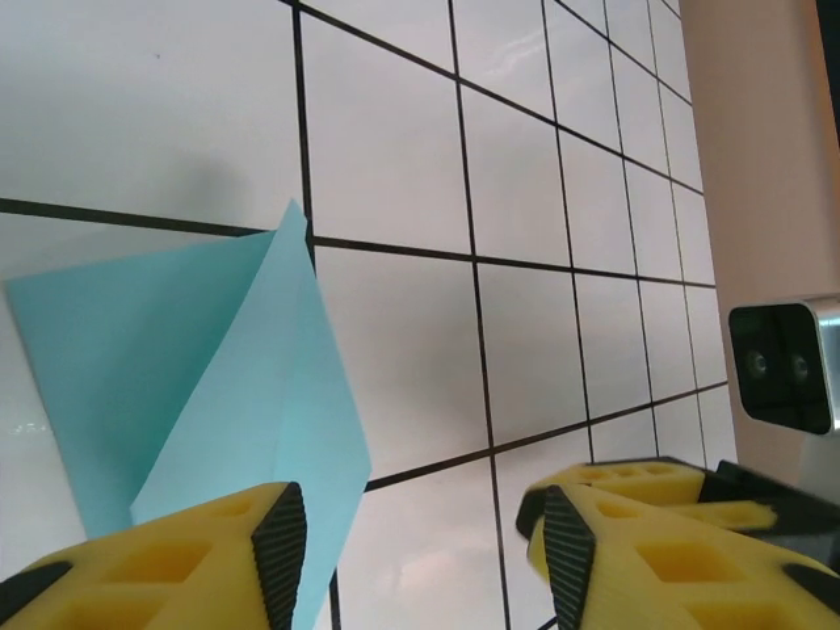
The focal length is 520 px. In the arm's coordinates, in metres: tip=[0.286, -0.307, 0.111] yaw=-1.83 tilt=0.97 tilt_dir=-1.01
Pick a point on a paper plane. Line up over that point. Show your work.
Paper plane: at (223, 382)
Spot straight below the gripper: (195, 466)
Offset right in the image ≈ 0.007 m
Offset up in the image ≈ 0.027 m
Image right, in the arm's axes = (cos(yaw), sin(yaw)) = (cos(-1.83), sin(-1.83)) = (-0.256, -0.967)
Image up, in the arm's axes = (-sin(yaw), cos(yaw)) = (0.967, -0.256)
Move = offset right × image right + offset up × image up = 0.007 × (-0.256, -0.967) + 0.027 × (0.967, -0.256) = (0.024, -0.014) m
New position = tip + move = (0.286, -0.307) + (0.024, -0.014) = (0.310, -0.321) m
Distance to move = √(0.024² + (-0.014)²) = 0.028 m
Already lined up (within 0.02 m)? 0.028 ≥ 0.02, so no
